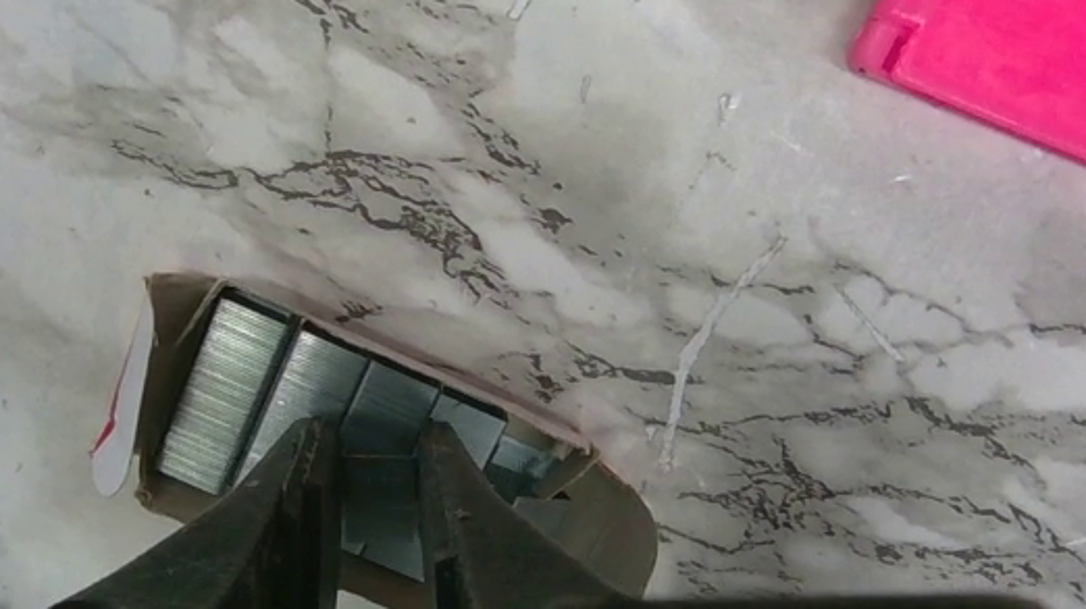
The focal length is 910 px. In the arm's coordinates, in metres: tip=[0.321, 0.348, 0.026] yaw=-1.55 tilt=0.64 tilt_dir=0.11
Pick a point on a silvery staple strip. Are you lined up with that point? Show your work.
Silvery staple strip: at (246, 333)
Going straight down, the gripper lands at: (378, 431)
Error right in the picture ~ -0.022 m
Error up in the picture ~ 0.016 m
Picture right, in the arm's axes = (cos(yaw), sin(yaw)) = (cos(-1.55), sin(-1.55)) = (0.021, -1.000)
Picture up, in the arm's axes = (-sin(yaw), cos(yaw)) = (1.000, 0.021)
Move = error right * picture right + error up * picture up = -0.022 * (0.021, -1.000) + 0.016 * (1.000, 0.021) = (0.016, 0.022) m
Target = tip + move = (0.321, 0.348) + (0.016, 0.022) = (0.337, 0.370) m
Distance to move = sqrt(0.016**2 + 0.022**2) = 0.027 m
Lined up (within 0.02 m)? 0.027 >= 0.02, so no
